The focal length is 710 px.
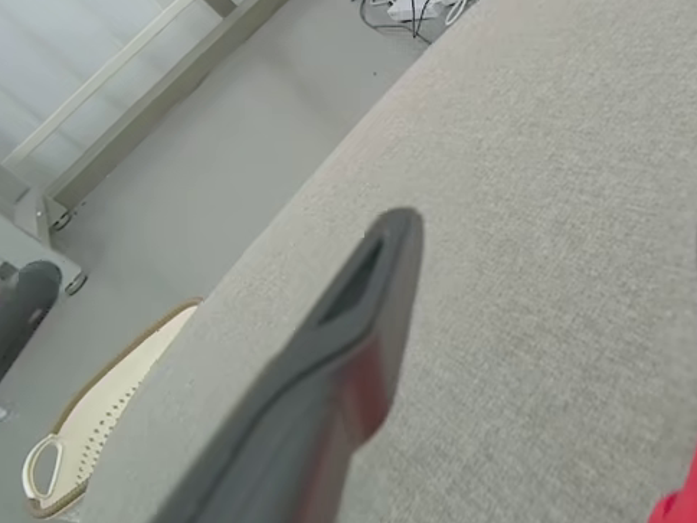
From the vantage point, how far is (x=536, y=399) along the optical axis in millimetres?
222

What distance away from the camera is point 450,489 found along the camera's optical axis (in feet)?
0.756

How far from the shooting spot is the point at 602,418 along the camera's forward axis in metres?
0.198

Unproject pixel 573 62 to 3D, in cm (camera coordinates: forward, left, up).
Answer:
(34.7, -11.3, 10.4)

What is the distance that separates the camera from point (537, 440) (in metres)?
0.213

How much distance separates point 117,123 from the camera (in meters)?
2.741

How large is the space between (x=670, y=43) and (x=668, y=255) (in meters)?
0.134

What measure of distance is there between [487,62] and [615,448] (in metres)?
0.297

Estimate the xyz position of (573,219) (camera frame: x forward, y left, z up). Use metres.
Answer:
(0.262, -0.084, 0.016)

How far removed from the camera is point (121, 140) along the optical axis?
274.4 centimetres

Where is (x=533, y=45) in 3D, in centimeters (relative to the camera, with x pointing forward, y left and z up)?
(39.5, -10.4, 12.7)

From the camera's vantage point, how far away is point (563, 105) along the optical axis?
321 millimetres

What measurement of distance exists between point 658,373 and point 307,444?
0.147m

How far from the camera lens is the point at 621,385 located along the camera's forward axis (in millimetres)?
199

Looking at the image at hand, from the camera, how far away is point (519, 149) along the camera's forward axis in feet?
1.068

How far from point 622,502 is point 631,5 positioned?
27.7 cm
